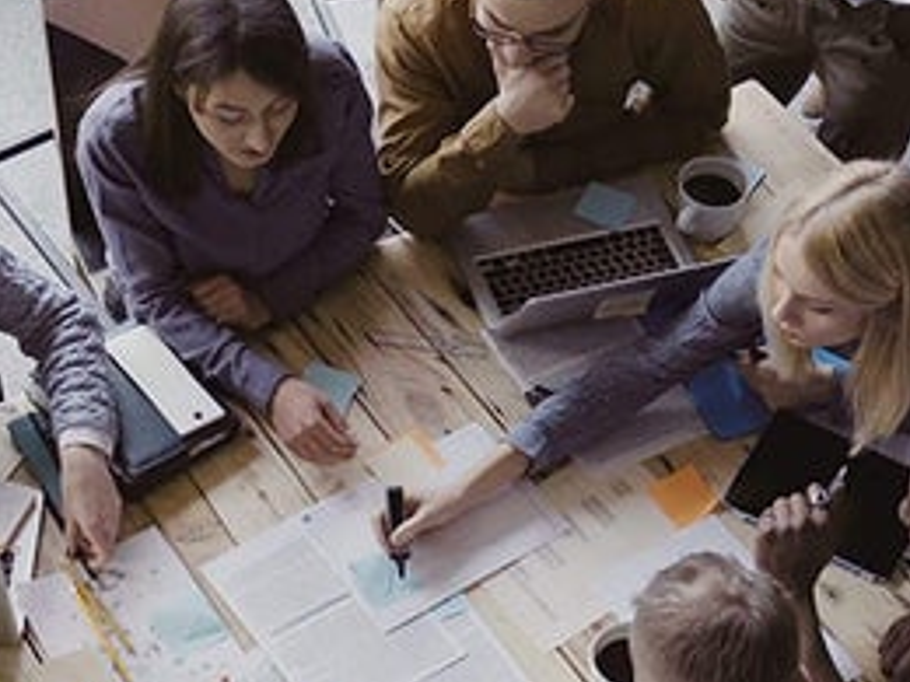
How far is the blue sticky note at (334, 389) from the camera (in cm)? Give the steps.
Edge pixels: (307, 365), (350, 411)
Actual size ≈ 8.9 cm
Apparent size = √((350 − 307)² + (411 − 365)²) = 63 px
Focal length ≈ 1730 px
Depth = focal length × actual size / apparent size = 1730 × 8.9 / 63 = 244.4 cm
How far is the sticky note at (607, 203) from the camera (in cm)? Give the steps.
Edge pixels: (576, 206), (638, 206)
Actual size ≈ 9.4 cm
Apparent size = 638 − 576 = 62 px
Depth = focal length × actual size / apparent size = 1730 × 9.4 / 62 = 262.3 cm
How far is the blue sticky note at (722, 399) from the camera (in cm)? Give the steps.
Edge pixels: (704, 368), (748, 438)
Actual size ≈ 11.6 cm
Apparent size = √((748 − 704)² + (438 − 368)²) = 83 px
Depth = focal length × actual size / apparent size = 1730 × 11.6 / 83 = 241.8 cm
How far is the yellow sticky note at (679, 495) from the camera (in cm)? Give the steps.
Edge pixels: (658, 508), (709, 482)
Actual size ≈ 7.7 cm
Apparent size = √((709 − 658)² + (508 − 482)²) = 57 px
Depth = focal length × actual size / apparent size = 1730 × 7.7 / 57 = 233.7 cm
